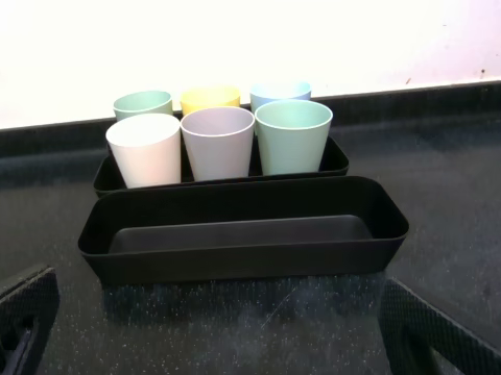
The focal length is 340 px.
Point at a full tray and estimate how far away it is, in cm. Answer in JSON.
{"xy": [339, 159], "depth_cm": 35.4}
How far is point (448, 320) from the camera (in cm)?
7.3
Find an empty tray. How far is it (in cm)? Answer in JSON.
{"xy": [238, 259], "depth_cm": 26.8}
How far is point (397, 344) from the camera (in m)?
0.09
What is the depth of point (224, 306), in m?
0.27
